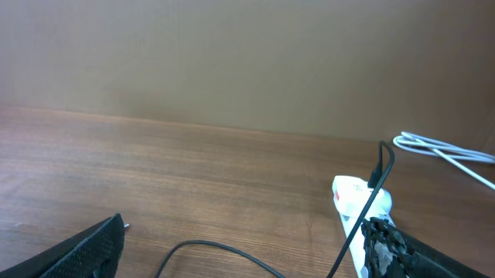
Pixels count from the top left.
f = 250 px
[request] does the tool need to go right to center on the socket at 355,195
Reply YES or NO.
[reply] YES
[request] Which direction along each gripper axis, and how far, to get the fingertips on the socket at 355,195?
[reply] 0.145 m right, 0.136 m down and 0.199 m forward
